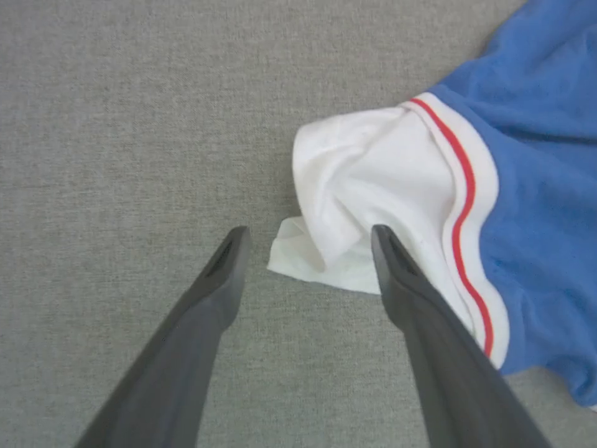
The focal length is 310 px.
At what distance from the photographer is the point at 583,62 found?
0.16 metres

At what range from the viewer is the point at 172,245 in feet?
0.49

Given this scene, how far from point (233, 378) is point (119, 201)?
0.345 feet

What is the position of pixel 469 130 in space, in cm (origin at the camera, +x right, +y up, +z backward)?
(7.3, 4.0, -12.6)

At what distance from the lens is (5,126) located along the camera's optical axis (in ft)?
0.49

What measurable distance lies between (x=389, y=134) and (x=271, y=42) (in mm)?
85

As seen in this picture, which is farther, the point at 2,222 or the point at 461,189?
the point at 2,222

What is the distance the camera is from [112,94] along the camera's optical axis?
152 millimetres

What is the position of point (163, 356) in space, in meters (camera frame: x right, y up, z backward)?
(-0.028, -0.027, -0.062)

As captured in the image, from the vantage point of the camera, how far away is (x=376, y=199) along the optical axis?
0.13 m

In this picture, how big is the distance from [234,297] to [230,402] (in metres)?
0.10

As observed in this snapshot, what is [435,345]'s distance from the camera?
0.07 m

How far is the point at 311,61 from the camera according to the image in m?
0.16

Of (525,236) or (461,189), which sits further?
(525,236)

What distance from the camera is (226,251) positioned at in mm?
95

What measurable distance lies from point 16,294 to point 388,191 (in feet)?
0.61

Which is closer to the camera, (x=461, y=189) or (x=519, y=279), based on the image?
(x=461, y=189)

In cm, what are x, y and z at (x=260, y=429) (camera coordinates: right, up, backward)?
(-1.9, -10.5, -15.6)

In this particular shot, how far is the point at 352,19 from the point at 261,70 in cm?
5.9

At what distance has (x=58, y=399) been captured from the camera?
14.9 cm

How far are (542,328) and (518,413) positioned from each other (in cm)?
12.5
